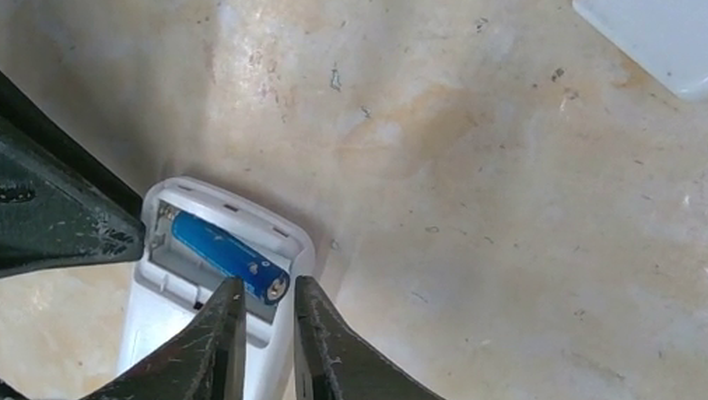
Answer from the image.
- Compute the depth of the surface at (202, 175) in camera coordinates.
A: 62.9 cm
B: 18.4 cm
C: 34.0 cm
- B
- Compute the depth of the surface at (255, 270) in camera coordinates.
A: 9.5 cm
B: 16.2 cm
- B
- Compute the depth of the surface at (228, 325) in camera coordinates.
A: 10.6 cm
B: 6.6 cm
- A
- Compute the depth of the surface at (673, 171) in camera coordinates.
A: 14.1 cm
B: 6.6 cm
- A
